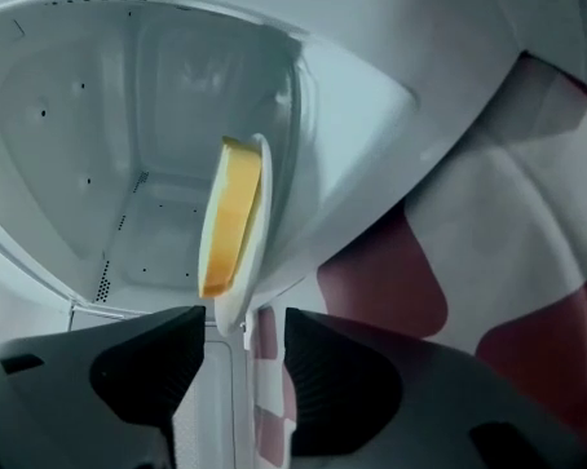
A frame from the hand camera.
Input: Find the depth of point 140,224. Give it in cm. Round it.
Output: ~25 cm
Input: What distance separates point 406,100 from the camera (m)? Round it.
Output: ~0.05 m
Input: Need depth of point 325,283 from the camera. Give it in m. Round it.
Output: ~0.15 m
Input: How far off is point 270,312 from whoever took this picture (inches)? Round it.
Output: ~9 in
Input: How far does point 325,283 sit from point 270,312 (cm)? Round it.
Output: ~11 cm
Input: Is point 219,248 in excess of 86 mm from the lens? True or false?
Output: true
